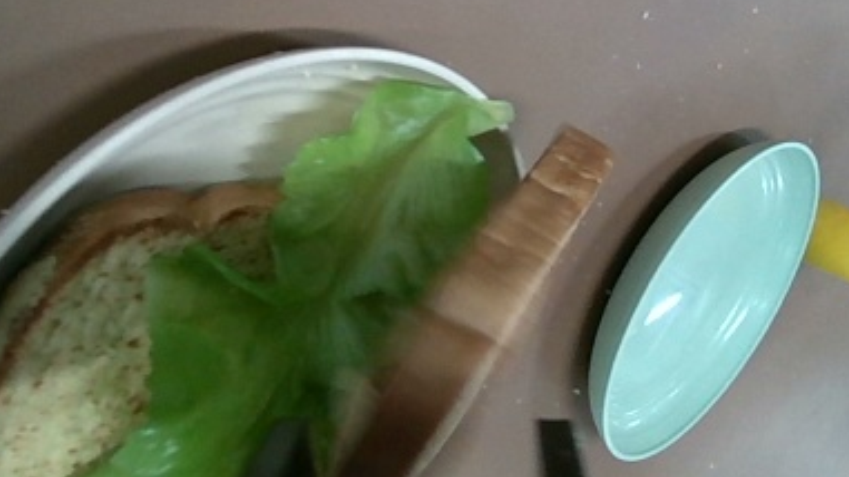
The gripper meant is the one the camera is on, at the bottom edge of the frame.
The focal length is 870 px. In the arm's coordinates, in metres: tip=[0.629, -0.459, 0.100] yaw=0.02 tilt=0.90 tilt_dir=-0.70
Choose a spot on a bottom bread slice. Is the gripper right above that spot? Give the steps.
Bottom bread slice: at (59, 342)
Going straight down, the gripper lands at: (412, 454)
Gap right in the picture: about -0.036 m
Gap up in the picture: about -0.009 m (measured parallel to the ground, though from here the point appears above the landing spot)
Picture right, in the arm's axes = (cos(yaw), sin(yaw)) = (cos(0.02), sin(0.02)) = (1.000, 0.020)
Picture up, in the arm's axes = (-sin(yaw), cos(yaw)) = (-0.020, 1.000)
Move = gap right * picture right + gap up * picture up = -0.036 * (1.000, 0.020) + (-0.009) * (-0.020, 1.000) = (-0.036, -0.010) m
Target = tip + move = (0.629, -0.459) + (-0.036, -0.010) = (0.593, -0.469) m
Length of the move = sqrt((-0.036)^2 + (-0.010)^2) = 0.037 m
Lined up (within 0.02 m)? 0.037 >= 0.02, so no
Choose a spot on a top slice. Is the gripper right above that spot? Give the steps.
Top slice: at (473, 310)
Going straight down, the gripper lands at: (412, 454)
Gap right in the picture: about 0.022 m
Gap up in the picture: about 0.020 m
Picture right, in the arm's axes = (cos(yaw), sin(yaw)) = (cos(0.02), sin(0.02)) = (1.000, 0.020)
Picture up, in the arm's axes = (-sin(yaw), cos(yaw)) = (-0.020, 1.000)
Move = gap right * picture right + gap up * picture up = 0.022 * (1.000, 0.020) + 0.020 * (-0.020, 1.000) = (0.022, 0.020) m
Target = tip + move = (0.629, -0.459) + (0.022, 0.020) = (0.651, -0.439) m
Length of the move = sqrt(0.022^2 + 0.020^2) = 0.030 m
Lined up (within 0.02 m)? 0.030 >= 0.02, so no
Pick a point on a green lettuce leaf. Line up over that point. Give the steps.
Green lettuce leaf: at (315, 261)
Going straight down, the gripper lands at: (412, 454)
Gap right in the picture: about 0.028 m (measured parallel to the ground, though from here the point appears left of the landing spot)
Gap up in the picture: about -0.020 m (measured parallel to the ground, though from here the point appears above the landing spot)
Picture right, in the arm's axes = (cos(yaw), sin(yaw)) = (cos(0.02), sin(0.02)) = (1.000, 0.020)
Picture up, in the arm's axes = (-sin(yaw), cos(yaw)) = (-0.020, 1.000)
Move = gap right * picture right + gap up * picture up = 0.028 * (1.000, 0.020) + (-0.020) * (-0.020, 1.000) = (0.028, -0.019) m
Target = tip + move = (0.629, -0.459) + (0.028, -0.019) = (0.657, -0.478) m
Length of the move = sqrt(0.028^2 + (-0.019)^2) = 0.034 m
Lined up before moving (within 0.02 m)? 0.034 >= 0.02, so no
